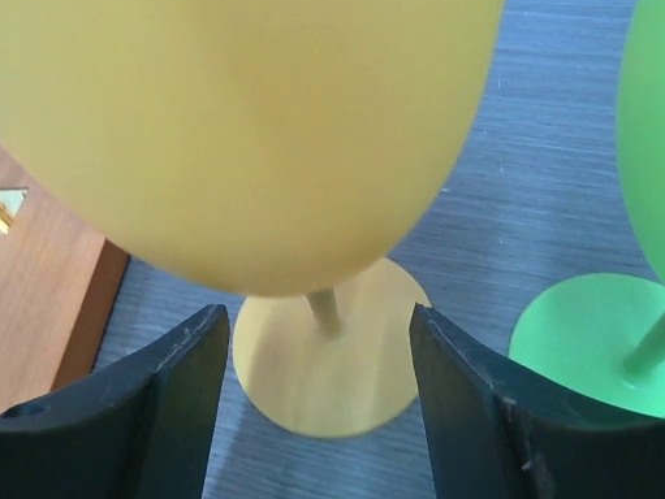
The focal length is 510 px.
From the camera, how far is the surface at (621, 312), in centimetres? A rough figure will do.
18 centimetres.
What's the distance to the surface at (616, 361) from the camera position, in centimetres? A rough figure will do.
17 centimetres from the camera.
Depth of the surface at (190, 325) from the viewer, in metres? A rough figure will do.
It's roughly 0.12 metres from the lens.
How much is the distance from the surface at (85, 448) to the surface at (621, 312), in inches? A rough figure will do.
About 7 inches.
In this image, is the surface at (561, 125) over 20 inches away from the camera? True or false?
False
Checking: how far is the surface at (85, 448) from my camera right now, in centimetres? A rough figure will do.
The camera is 6 centimetres from the surface at (85, 448).
